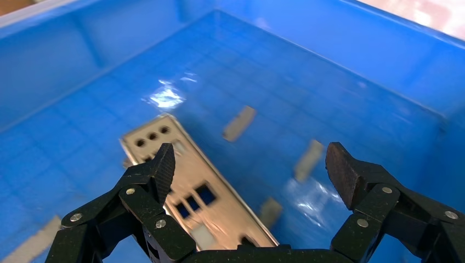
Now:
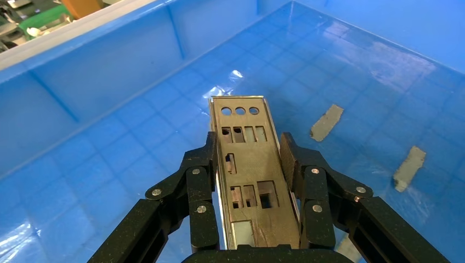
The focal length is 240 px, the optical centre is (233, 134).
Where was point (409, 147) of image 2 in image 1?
[311, 141]
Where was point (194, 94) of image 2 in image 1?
[108, 103]
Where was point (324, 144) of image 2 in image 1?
[235, 144]
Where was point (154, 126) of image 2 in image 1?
[65, 136]
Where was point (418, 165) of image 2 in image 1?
[316, 157]
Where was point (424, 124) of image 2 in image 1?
[324, 120]
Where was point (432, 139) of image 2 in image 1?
[330, 134]
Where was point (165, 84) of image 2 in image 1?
[81, 92]
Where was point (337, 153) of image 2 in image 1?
[246, 151]
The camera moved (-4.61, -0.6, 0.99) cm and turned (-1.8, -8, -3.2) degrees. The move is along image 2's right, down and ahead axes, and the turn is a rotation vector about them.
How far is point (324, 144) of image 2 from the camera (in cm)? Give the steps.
In image 1: (235, 144)
Lens distortion: small
With the camera's turn undone = (235, 144) rotated by (1.8, 8, 3.2) degrees = (268, 138)
Disparity in x = 268 − 324 = -56 px
Pixels from centre = 268 − 233 = 35 px
Depth = (focal length × move right − pixels from centre × move ahead) ÷ disparity = (240 × (-4.61) − 35 × 0.99) ÷ (-56) = (-1106.4 − 34.65) ÷ (-56) = -1141.05 ÷ (-56) = 20.4 cm
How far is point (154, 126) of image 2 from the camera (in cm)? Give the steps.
In image 1: (65, 136)
Lens distortion: small
With the camera's turn undone = (65, 136) rotated by (1.8, 8, 3.2) degrees = (111, 121)
Disparity in x = 111 − 154 = -43 px
Pixels from centre = 111 − 233 = -122 px
Depth = (focal length × move right − pixels from centre × move ahead) ÷ disparity = (240 × (-4.61) − (-122) × 0.99) ÷ (-43) = (-1106.4 − (-120.78)) ÷ (-43) = -985.62 ÷ (-43) = 22.9 cm
